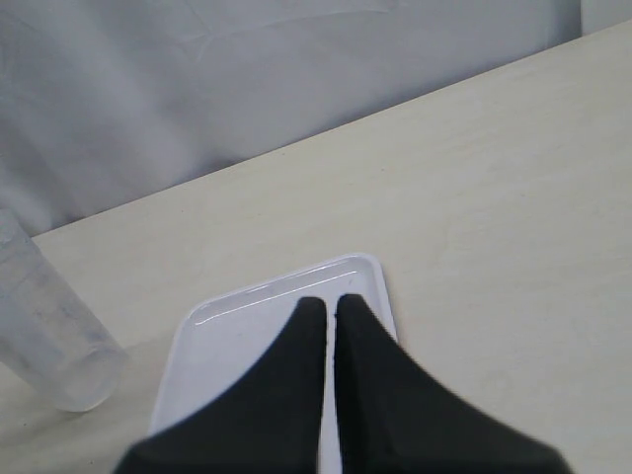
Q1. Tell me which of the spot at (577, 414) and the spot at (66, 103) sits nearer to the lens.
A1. the spot at (577, 414)

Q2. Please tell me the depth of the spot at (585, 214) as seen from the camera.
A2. approx. 387 millimeters

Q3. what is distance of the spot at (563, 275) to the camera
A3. approx. 347 millimeters

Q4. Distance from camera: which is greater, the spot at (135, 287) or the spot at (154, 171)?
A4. the spot at (154, 171)

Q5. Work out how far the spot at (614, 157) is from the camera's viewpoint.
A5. approx. 429 millimeters

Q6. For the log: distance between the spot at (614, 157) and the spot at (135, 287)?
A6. approx. 499 millimeters

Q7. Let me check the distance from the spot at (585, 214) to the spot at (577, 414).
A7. approx. 176 millimeters

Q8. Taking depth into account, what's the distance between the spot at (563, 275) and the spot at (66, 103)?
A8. approx. 655 millimeters

